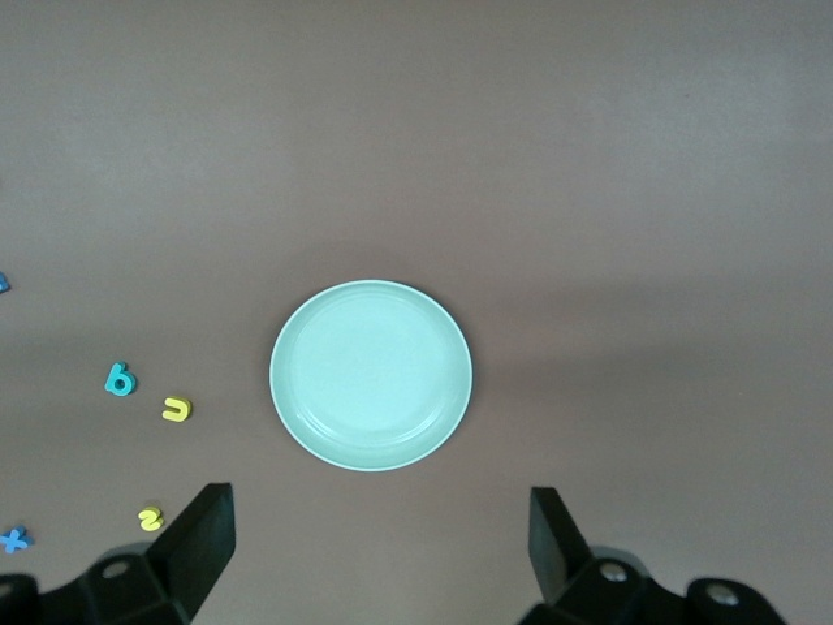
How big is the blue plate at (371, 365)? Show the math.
Physical size ≈ 19.9 cm
Edges: (270, 375), (471, 375)
Size in pixels = 471 − 270 = 201 px
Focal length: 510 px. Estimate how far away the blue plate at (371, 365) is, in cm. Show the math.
Distance = focal length × physical size ÷ size in pixels = 510 × 19.9 ÷ 201 = 50.5 cm
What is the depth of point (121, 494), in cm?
54.0
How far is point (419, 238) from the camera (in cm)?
49.5
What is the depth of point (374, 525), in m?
0.559
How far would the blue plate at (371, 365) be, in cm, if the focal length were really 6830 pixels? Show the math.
Distance = focal length × physical size ÷ size in pixels = 6830 × 19.9 ÷ 201 = 676.2 cm
